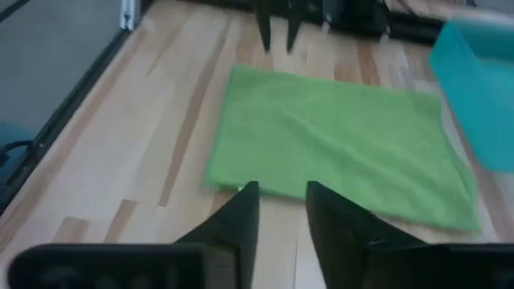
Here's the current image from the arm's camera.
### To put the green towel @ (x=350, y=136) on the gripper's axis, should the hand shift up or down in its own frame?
down

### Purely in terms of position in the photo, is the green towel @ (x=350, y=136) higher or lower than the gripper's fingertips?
higher

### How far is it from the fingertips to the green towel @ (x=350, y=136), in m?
0.249

